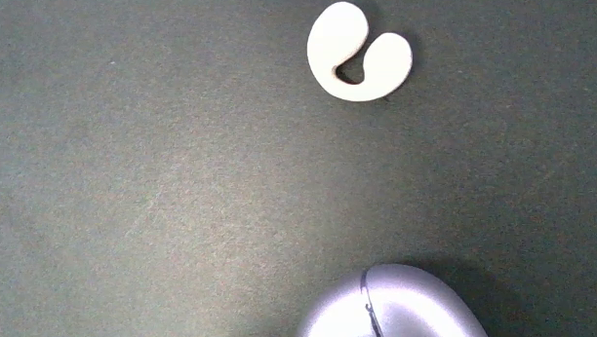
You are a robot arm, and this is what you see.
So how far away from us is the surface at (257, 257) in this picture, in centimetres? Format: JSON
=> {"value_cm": 12.9}
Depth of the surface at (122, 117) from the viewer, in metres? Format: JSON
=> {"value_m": 0.148}
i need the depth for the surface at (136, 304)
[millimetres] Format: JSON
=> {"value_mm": 143}
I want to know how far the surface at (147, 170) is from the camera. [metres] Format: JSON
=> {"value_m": 0.144}
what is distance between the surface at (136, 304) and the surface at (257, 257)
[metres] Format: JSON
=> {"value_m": 0.048}
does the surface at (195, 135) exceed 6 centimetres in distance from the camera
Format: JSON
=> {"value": true}
